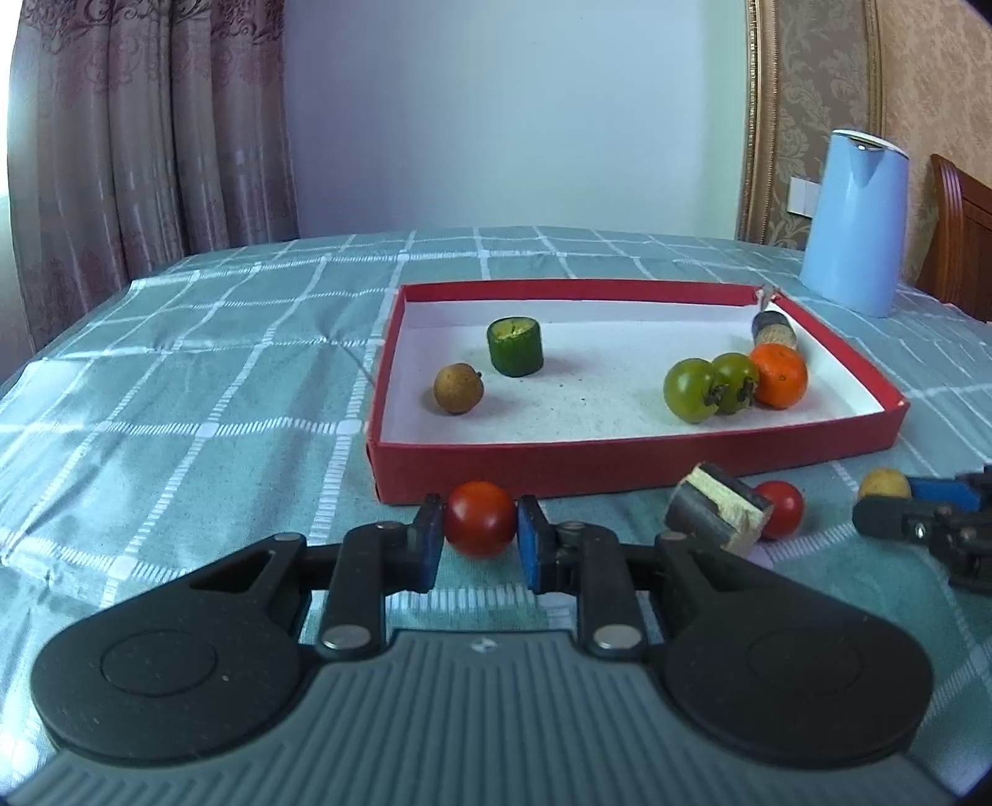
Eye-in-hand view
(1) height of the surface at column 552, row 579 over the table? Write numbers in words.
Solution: five centimetres
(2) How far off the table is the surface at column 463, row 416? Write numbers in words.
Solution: zero centimetres
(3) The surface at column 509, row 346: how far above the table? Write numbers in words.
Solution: two centimetres
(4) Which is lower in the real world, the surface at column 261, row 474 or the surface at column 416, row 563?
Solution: the surface at column 261, row 474
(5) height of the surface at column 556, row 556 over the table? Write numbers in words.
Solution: six centimetres
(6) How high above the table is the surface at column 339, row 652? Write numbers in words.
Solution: eight centimetres
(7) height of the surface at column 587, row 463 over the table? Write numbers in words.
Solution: two centimetres
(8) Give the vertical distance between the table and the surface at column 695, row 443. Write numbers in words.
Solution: three centimetres
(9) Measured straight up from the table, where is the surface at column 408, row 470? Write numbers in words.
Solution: two centimetres
